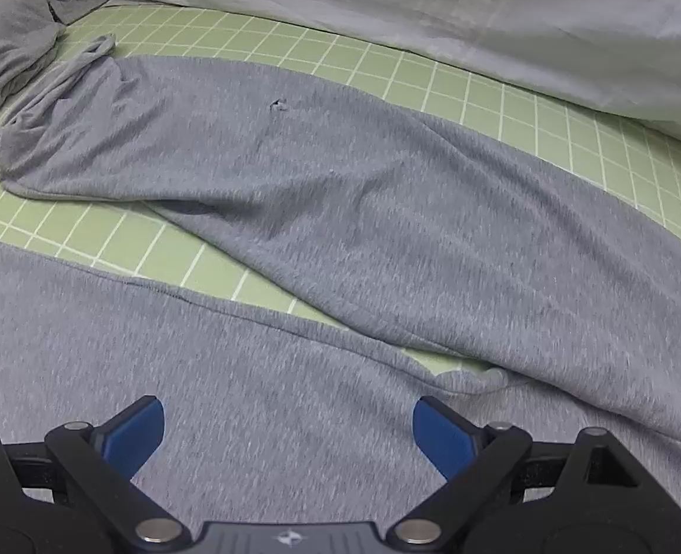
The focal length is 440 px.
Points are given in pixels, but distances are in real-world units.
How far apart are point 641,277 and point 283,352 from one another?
287 mm

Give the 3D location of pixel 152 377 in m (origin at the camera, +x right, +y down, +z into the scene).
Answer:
(-0.117, 0.063, 0.254)

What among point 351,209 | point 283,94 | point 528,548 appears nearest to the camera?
point 528,548

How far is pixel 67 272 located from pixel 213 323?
0.121 m

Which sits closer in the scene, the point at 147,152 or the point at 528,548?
the point at 528,548

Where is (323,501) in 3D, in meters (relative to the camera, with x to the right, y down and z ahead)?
(-0.007, 0.128, 0.229)

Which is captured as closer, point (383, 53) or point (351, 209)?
point (351, 209)

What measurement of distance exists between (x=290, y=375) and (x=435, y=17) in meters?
0.354

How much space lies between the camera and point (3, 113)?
365 millimetres

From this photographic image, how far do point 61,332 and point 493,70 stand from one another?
1.463ft

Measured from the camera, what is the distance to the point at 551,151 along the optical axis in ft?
1.249

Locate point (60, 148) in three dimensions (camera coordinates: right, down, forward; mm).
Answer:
(-257, -122, 338)

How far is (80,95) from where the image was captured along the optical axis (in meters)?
0.370

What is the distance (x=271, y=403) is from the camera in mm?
254

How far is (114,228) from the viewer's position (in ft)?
1.028

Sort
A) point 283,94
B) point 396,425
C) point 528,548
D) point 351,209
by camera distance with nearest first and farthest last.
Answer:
1. point 528,548
2. point 396,425
3. point 351,209
4. point 283,94

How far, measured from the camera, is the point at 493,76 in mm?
398

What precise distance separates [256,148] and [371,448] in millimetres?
247

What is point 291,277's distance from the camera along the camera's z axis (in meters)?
0.296

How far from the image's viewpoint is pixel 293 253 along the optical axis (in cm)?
30.7

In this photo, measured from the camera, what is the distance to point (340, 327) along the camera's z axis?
288 millimetres

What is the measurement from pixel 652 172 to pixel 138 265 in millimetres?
498

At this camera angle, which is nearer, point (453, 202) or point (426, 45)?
point (453, 202)
